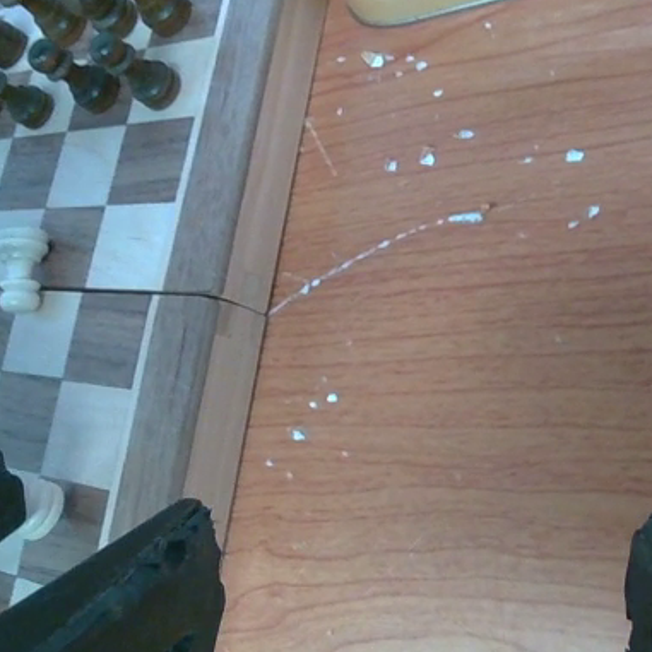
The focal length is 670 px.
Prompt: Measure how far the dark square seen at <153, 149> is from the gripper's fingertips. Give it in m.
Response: 0.173 m

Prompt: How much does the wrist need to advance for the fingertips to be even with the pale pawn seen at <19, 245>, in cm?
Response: 13.0 cm

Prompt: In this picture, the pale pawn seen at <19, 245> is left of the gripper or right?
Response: left

